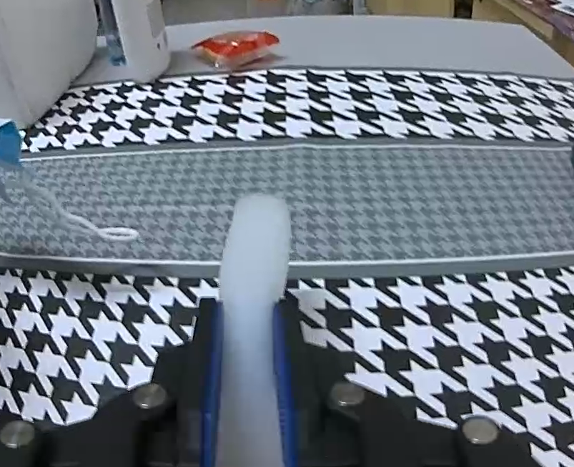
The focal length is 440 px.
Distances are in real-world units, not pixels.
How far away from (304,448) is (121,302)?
0.16m

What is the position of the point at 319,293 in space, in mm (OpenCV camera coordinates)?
(16, 29, 210)

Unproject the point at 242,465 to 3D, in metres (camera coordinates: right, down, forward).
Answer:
(-0.010, 0.058, 0.097)

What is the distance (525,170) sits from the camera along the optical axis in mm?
271

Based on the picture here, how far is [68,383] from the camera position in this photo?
174mm

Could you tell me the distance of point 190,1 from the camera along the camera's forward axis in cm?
316.2

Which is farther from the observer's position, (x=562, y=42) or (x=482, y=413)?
(x=562, y=42)

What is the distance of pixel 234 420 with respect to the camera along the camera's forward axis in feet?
0.34

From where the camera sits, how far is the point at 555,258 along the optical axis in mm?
216

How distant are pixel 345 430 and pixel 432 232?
0.588 feet

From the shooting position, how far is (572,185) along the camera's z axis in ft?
0.85

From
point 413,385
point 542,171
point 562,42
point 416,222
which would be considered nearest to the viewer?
point 413,385

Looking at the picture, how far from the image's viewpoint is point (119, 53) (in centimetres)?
42.4

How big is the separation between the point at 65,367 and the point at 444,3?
107.0 centimetres

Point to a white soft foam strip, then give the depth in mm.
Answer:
[253,277], 129 mm

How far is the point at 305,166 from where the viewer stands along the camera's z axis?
279 mm

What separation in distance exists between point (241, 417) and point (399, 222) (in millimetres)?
166

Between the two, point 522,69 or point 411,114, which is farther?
point 522,69
